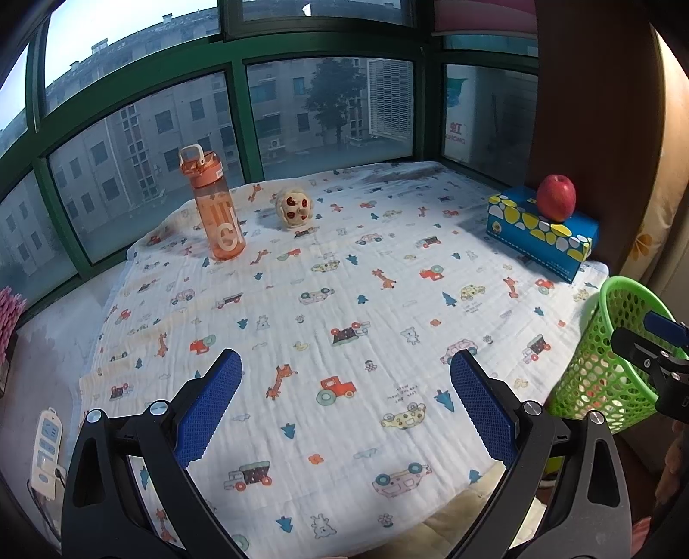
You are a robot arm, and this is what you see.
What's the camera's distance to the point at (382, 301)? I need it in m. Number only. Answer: 0.38
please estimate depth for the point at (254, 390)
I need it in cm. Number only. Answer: 28
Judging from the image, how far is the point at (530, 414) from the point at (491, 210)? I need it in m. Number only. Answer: 0.49
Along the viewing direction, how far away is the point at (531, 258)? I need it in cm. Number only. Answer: 42
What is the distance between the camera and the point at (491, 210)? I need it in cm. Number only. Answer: 46
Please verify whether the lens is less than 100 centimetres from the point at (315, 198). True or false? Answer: true
